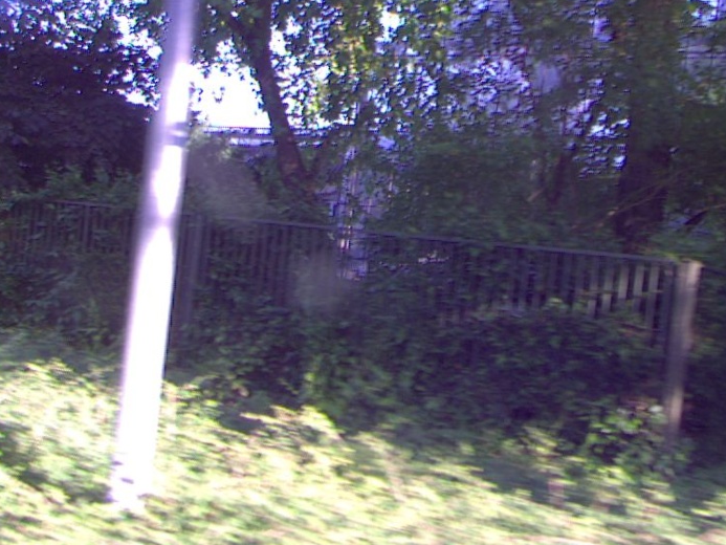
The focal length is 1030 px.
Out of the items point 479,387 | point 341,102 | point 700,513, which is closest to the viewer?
point 700,513

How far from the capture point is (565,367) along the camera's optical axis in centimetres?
825

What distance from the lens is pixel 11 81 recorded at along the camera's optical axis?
15.1m

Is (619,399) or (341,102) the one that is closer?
(619,399)

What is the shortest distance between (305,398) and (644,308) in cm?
304

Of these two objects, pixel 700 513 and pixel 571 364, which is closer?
pixel 700 513

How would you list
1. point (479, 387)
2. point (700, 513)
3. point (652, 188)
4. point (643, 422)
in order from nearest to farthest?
point (700, 513), point (643, 422), point (479, 387), point (652, 188)

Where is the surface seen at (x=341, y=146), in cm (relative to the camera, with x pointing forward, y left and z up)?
(1493, 29, 173)

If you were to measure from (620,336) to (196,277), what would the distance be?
14.7 ft

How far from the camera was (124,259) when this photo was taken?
1106 centimetres

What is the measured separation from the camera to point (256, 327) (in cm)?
997

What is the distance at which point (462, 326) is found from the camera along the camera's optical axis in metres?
9.51

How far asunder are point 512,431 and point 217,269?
360 centimetres

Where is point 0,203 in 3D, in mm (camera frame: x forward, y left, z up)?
(12384, 4179, 765)

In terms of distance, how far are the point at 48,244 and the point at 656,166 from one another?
7.92 meters

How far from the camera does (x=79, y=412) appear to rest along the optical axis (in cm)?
558

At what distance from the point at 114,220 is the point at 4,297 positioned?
1.72 metres

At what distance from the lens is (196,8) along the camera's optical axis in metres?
4.06

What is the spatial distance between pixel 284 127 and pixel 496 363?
698 cm

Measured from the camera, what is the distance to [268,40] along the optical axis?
14.6 meters

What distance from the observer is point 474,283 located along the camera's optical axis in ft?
29.1

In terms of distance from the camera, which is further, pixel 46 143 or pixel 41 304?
pixel 46 143

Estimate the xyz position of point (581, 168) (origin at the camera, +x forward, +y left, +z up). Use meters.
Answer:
(12.12, -2.61, 1.18)
